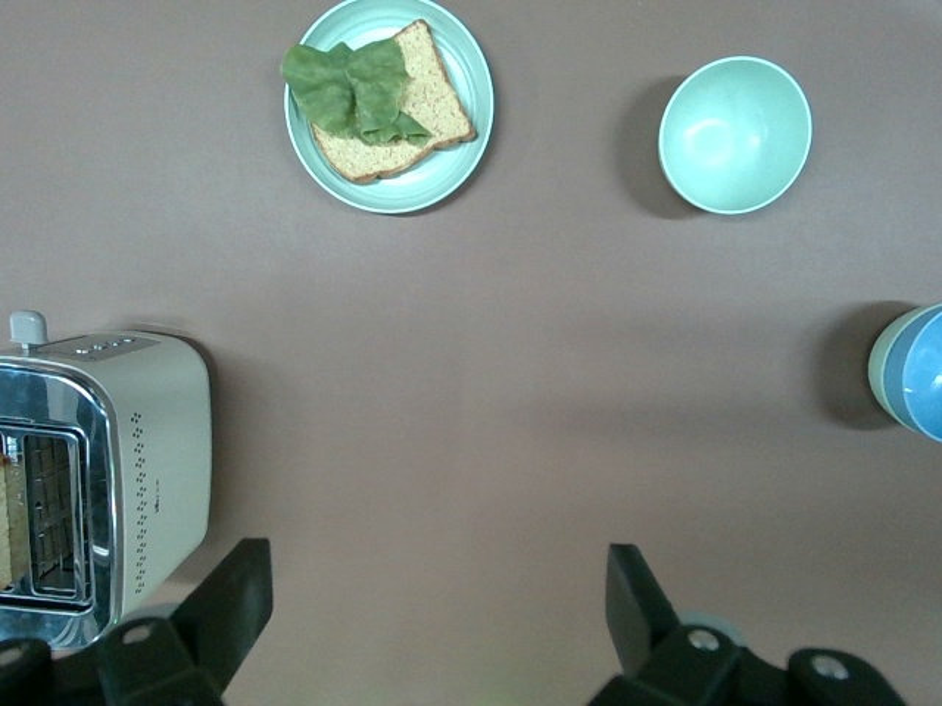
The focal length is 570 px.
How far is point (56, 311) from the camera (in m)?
0.608
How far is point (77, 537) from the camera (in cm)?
47.1
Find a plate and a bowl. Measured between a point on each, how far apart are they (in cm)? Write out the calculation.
Plate: pixel (358, 22), depth ≈ 54.3 cm
Bowl: pixel (733, 140), depth ≈ 55.0 cm
Gap in the image plane ≈ 37.9 cm
Depth gap = 55.0 - 54.3 = 0.7 cm
Total distance = sqrt(gap in the image plane^2 + depth gap^2) = sqrt(37.9^2 + 0.7^2) = 37.9 cm
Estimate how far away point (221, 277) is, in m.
0.596
